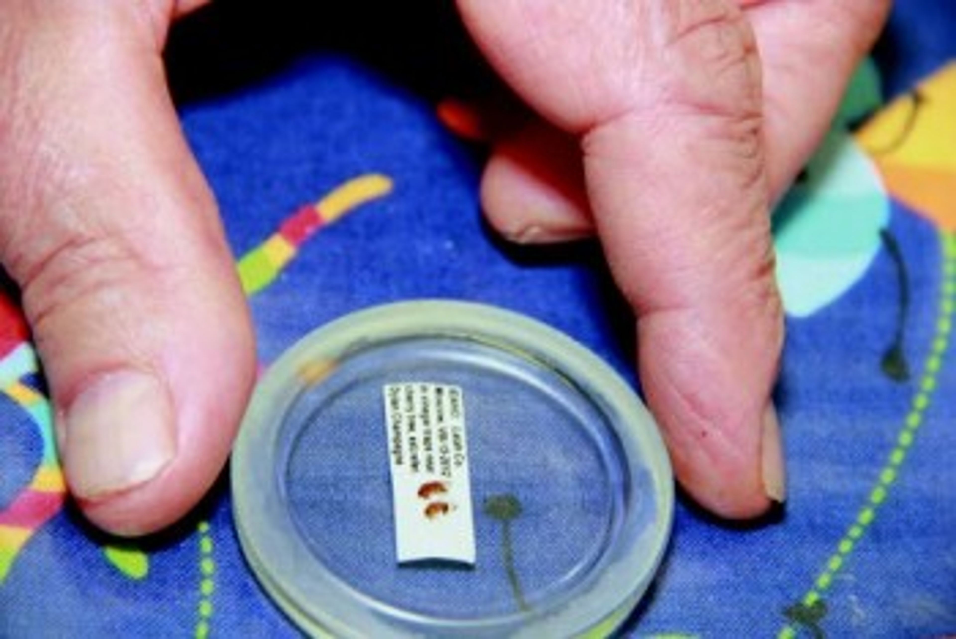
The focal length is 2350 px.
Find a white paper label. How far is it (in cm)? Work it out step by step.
Position in the image: (429, 472)
Edge pixels: (420, 383), (439, 558)
Span in the image = sqrt((439 - 420)^2 + (558 - 383)^2) = 176 px
True span: about 1.9 cm
Depth = focal length * true span / span in the image = 2350 * 1.9 / 176 = 25.4 cm
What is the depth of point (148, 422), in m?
0.236
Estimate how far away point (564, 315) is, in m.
0.282
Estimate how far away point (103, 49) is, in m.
0.251
